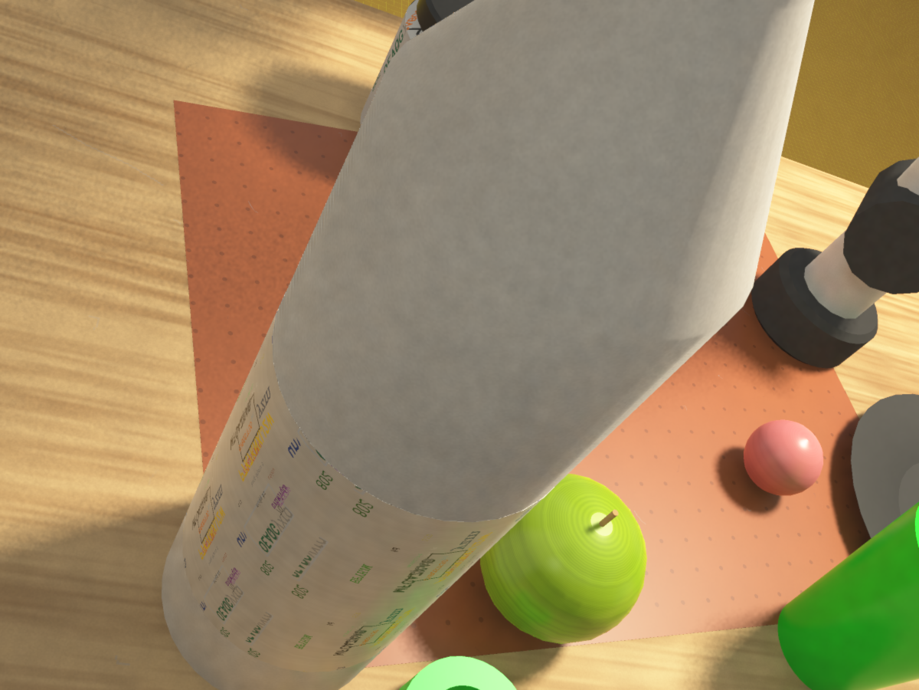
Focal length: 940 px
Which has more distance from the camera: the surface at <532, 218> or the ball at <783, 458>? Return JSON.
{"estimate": "ball at <783, 458>"}
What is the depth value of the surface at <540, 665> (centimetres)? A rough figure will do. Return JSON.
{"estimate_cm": 39}
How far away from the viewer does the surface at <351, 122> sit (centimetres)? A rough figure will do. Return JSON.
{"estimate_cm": 54}
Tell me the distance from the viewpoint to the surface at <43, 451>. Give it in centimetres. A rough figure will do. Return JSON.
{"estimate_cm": 35}
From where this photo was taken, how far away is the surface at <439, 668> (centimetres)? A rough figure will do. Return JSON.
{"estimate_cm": 35}
